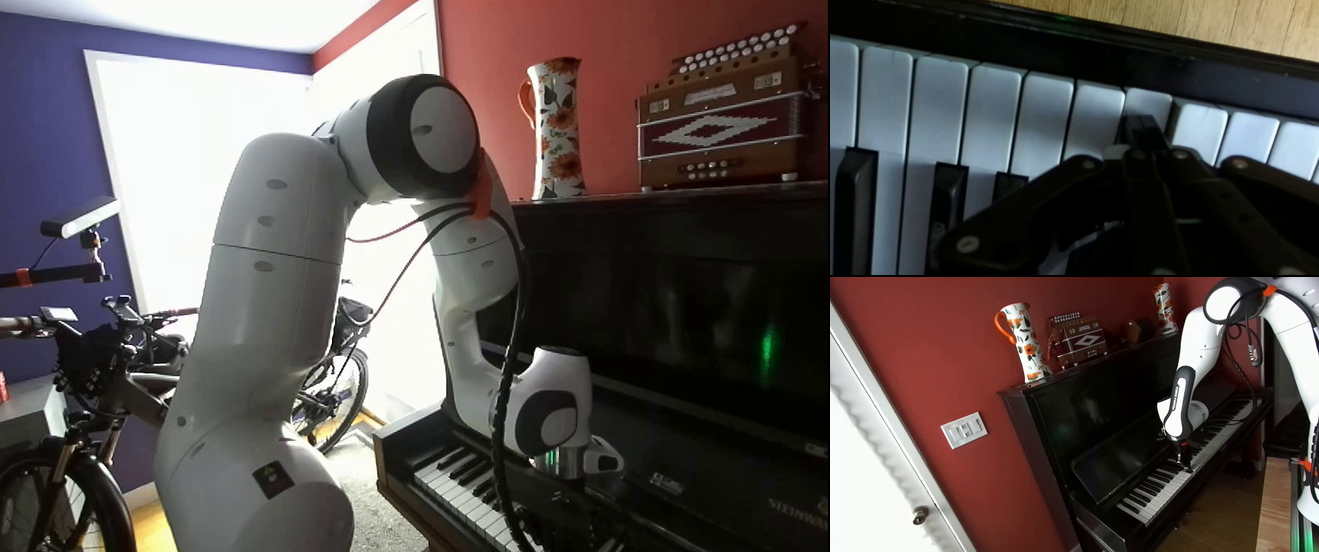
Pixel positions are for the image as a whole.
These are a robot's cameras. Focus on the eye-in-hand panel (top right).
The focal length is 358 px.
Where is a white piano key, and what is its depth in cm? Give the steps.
Position in the image: (1148, 103)
Edge pixels: (1124, 103), (1169, 113)
Span in the image = sqrt((1169 - 1124)^2 + (113 - 103)^2) = 46 px
Actual span ≈ 2.1 cm
Distance = focal length * actual span / span in the image = 358 * 2.1 / 46 = 16.3 cm
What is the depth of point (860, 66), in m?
0.158
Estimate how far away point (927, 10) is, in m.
0.167
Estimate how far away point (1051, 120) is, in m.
0.163
